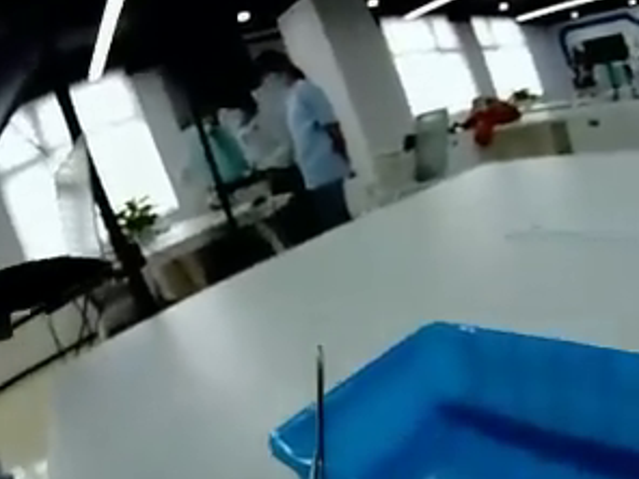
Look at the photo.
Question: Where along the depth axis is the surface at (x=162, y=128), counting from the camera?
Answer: 421 cm.

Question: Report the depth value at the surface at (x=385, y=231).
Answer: 76 cm.

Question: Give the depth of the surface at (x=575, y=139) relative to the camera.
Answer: 230 cm.

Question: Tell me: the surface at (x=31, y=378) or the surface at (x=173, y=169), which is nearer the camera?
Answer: The surface at (x=31, y=378).

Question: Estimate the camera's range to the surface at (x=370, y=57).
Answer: 389 cm.

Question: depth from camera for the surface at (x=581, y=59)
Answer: 428 cm.

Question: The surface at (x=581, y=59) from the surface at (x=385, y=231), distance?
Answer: 499 cm.

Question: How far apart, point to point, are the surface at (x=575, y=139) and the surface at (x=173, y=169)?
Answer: 347 cm.

